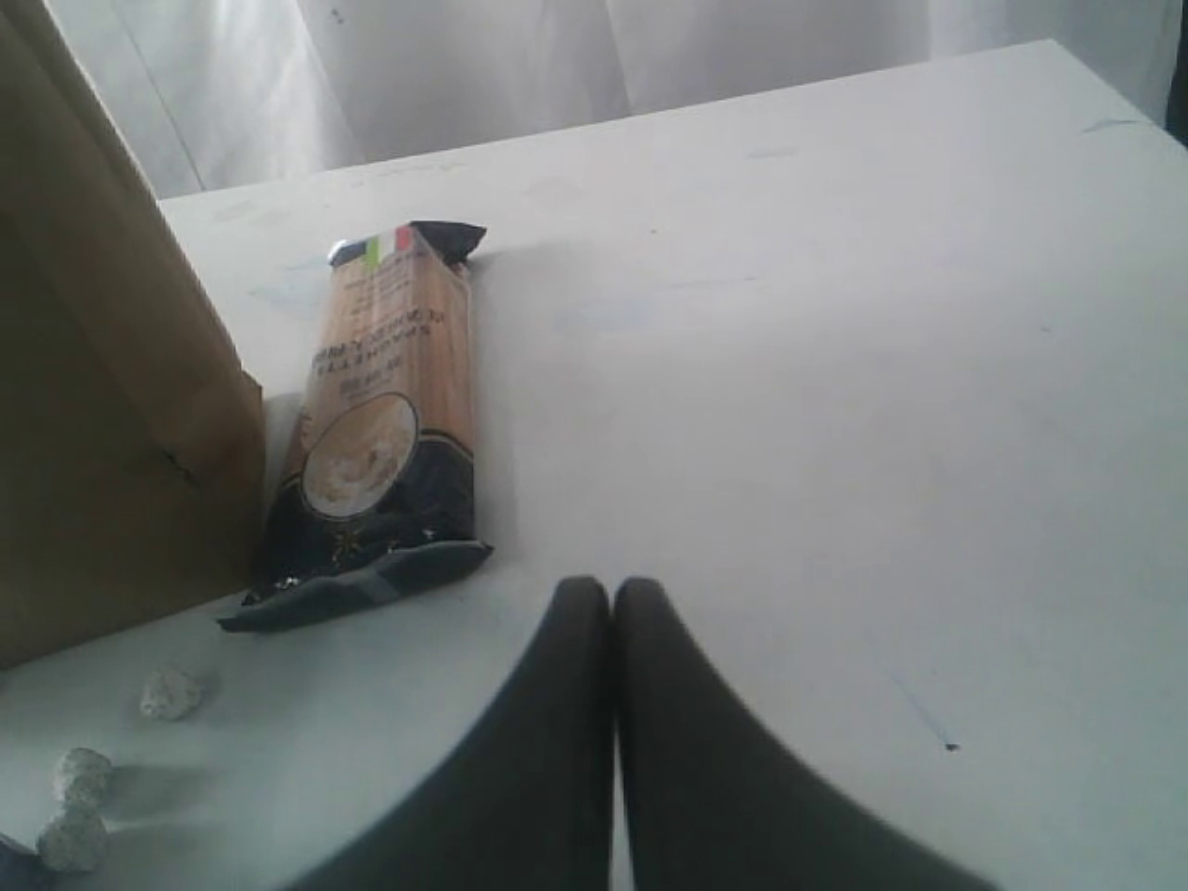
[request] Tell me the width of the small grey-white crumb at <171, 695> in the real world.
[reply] Approximately 21 mm.
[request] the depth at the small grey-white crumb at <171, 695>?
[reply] Approximately 328 mm.
